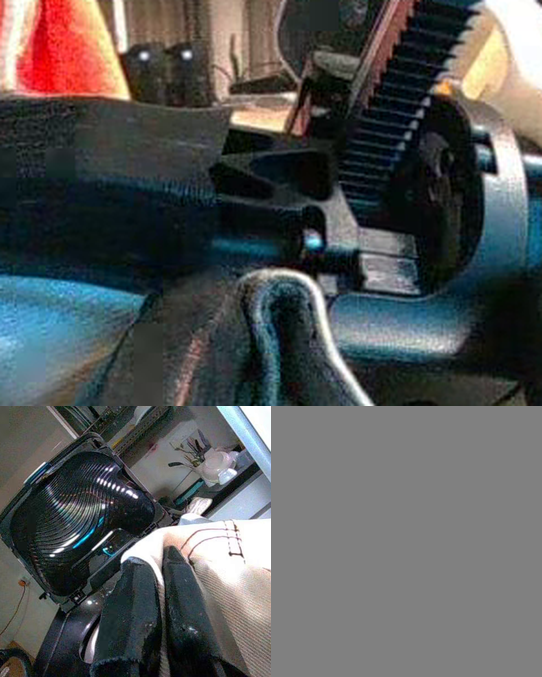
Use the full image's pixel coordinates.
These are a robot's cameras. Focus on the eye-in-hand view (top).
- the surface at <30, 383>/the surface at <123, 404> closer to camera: surface at <123, 404>
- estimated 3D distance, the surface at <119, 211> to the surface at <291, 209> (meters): 0.02
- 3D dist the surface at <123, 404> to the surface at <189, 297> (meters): 0.02
